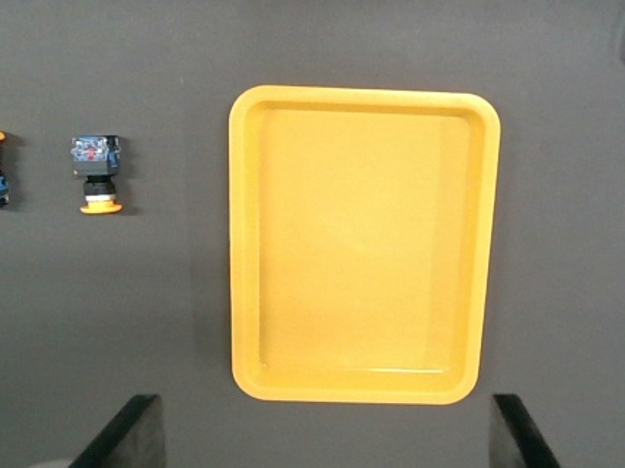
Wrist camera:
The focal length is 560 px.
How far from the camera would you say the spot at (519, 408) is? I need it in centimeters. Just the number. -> 13.4
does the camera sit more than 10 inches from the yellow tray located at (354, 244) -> yes
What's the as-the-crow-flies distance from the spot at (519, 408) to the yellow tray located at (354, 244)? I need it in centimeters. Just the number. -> 46.4
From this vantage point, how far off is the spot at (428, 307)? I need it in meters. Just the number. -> 0.610
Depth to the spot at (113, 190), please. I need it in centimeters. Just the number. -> 58.9
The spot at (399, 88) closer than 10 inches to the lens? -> no
